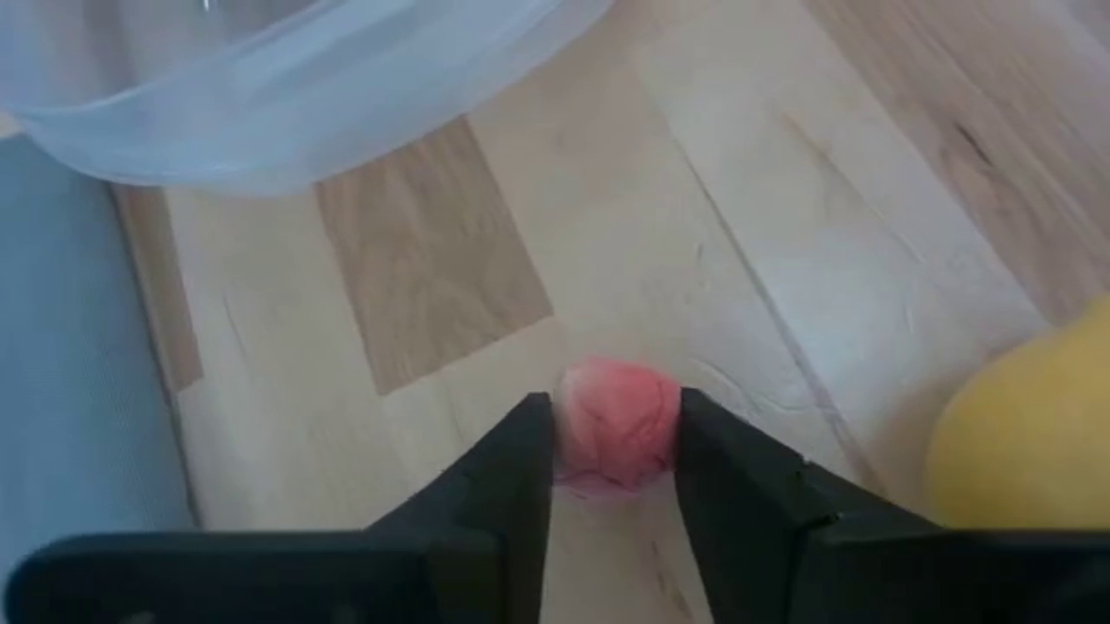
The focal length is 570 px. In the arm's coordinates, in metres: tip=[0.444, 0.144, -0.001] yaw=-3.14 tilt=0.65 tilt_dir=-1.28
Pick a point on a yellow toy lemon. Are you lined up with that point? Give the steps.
Yellow toy lemon: at (1018, 451)
Where the gripper would land, going straight down: (612, 411)
Gap right in the picture ≈ 0.059 m
Gap up in the picture ≈ -0.008 m
Picture right, in the arm's axes = (cos(yaw), sin(yaw)) = (cos(-3.14), sin(-3.14)) = (-1.000, -0.002)
Picture up, in the arm's axes = (-sin(yaw), cos(yaw)) = (0.002, -1.000)
Move = gap right · picture right + gap up · picture up = 0.059 · (-1.000, -0.002) + (-0.008) · (0.002, -1.000) = (-0.059, 0.008) m
New position = tip + move = (0.444, 0.144) + (-0.059, 0.008) = (0.385, 0.152) m
Length of the move = √((-0.059)² + 0.008²) = 0.060 m
Lined up (within 0.02 m)? 0.060 ≥ 0.02, so no
